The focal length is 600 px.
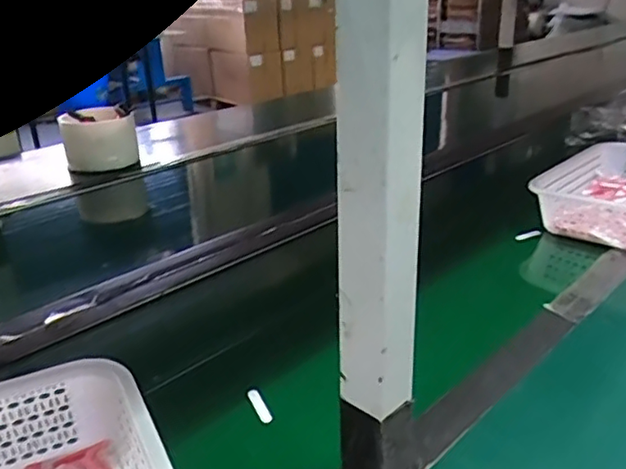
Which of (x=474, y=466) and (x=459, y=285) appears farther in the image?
(x=459, y=285)

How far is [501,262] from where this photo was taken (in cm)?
103.9

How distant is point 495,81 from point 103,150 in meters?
1.695

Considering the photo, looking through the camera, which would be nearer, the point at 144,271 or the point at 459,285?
the point at 144,271

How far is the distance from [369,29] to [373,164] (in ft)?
0.262

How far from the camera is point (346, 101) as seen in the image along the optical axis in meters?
0.372

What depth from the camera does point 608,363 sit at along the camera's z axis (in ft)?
2.116

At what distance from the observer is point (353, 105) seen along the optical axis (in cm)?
36.8

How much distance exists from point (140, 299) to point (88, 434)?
0.275 metres

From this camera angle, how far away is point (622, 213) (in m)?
0.901

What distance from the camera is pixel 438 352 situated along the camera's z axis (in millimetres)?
1057

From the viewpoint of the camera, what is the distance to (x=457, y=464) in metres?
0.527

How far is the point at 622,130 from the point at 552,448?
51.96 inches

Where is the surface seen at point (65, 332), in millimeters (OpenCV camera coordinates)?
(-308, 122, 746)

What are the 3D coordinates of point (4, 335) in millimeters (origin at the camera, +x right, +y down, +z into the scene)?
(-380, 125, 738)

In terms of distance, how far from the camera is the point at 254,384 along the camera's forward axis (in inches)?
25.38

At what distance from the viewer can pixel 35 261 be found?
1.189 metres

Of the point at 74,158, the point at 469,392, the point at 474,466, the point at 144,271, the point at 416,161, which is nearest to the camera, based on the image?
the point at 416,161

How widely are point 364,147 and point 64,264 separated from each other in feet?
3.343

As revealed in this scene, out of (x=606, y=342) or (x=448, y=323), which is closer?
(x=606, y=342)

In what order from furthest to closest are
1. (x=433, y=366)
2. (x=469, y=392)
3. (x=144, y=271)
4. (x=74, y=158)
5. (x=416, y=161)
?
(x=74, y=158) > (x=433, y=366) > (x=144, y=271) > (x=469, y=392) > (x=416, y=161)

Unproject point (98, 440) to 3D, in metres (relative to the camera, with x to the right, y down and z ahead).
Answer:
(-0.199, 0.191, 0.556)

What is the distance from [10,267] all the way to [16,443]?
72.6 cm
